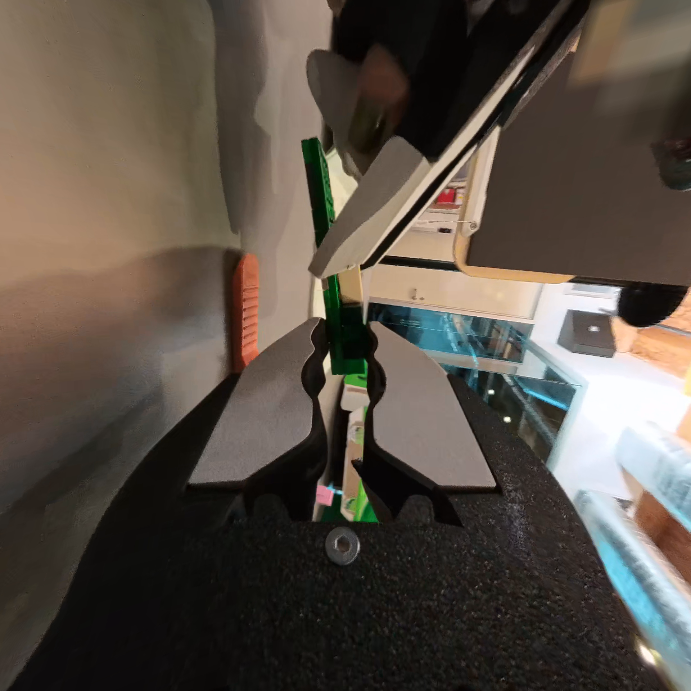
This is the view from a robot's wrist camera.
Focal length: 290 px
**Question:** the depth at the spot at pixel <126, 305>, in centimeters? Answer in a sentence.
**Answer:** Seen from the camera, the spot at pixel <126, 305> lies at a depth of 8.5cm.

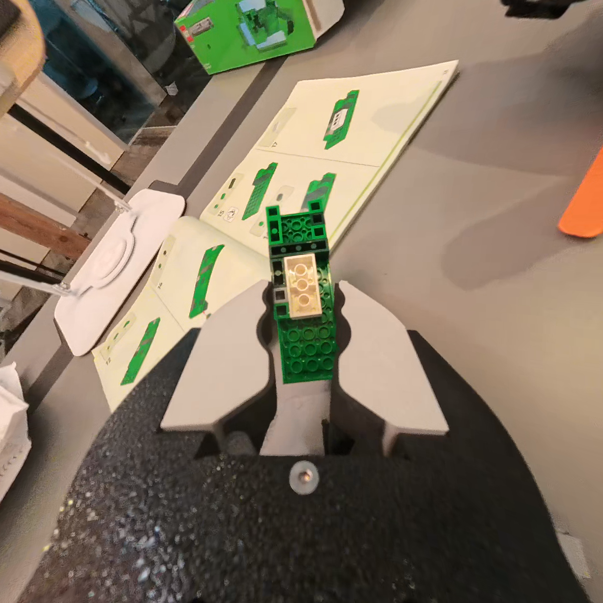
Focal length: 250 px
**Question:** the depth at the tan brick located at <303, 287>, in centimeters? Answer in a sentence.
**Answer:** Seen from the camera, the tan brick located at <303, 287> lies at a depth of 13.2cm.

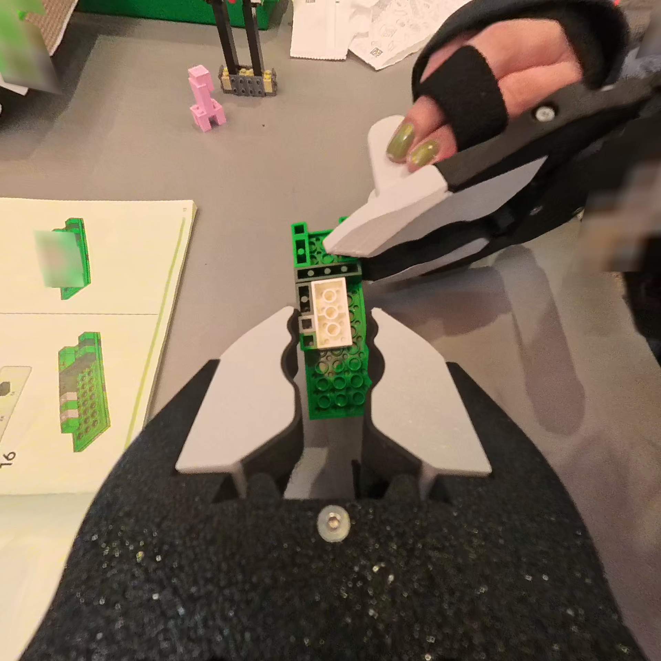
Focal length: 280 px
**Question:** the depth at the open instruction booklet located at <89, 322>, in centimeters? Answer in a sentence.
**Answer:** Seen from the camera, the open instruction booklet located at <89, 322> lies at a depth of 17.8cm.

